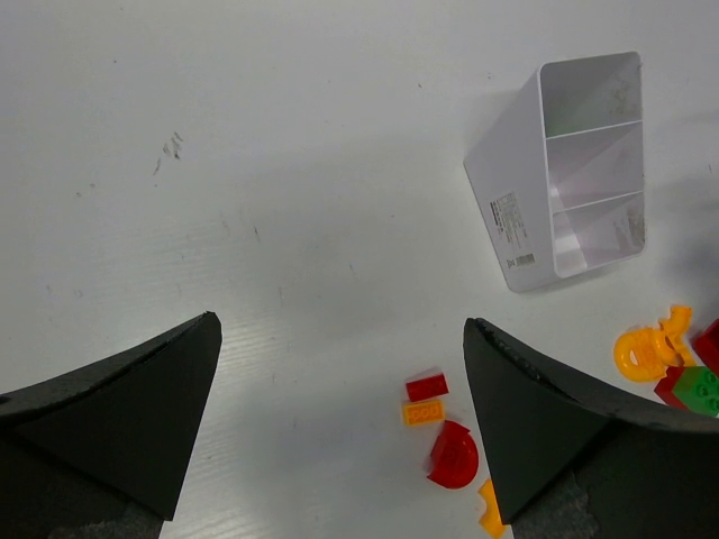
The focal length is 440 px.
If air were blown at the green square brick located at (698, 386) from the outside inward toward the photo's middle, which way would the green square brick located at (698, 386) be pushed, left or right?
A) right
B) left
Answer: B
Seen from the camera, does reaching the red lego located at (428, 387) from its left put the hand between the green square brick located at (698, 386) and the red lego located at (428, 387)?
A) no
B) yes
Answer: A
